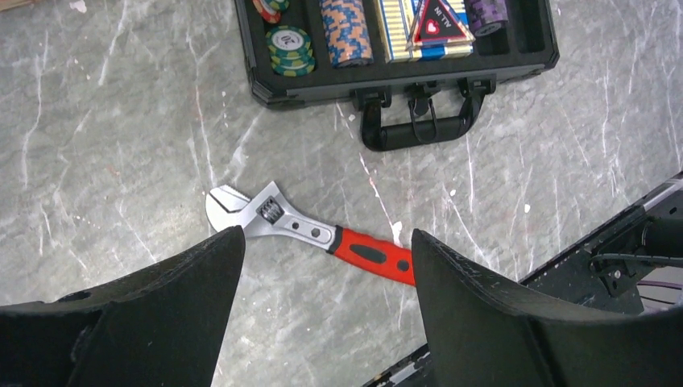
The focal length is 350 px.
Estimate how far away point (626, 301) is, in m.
0.459
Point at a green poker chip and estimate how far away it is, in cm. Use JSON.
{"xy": [287, 38], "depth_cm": 30.5}
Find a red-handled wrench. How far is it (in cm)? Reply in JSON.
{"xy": [266, 215], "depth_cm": 32.1}
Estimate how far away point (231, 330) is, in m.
0.321
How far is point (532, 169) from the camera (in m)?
0.427
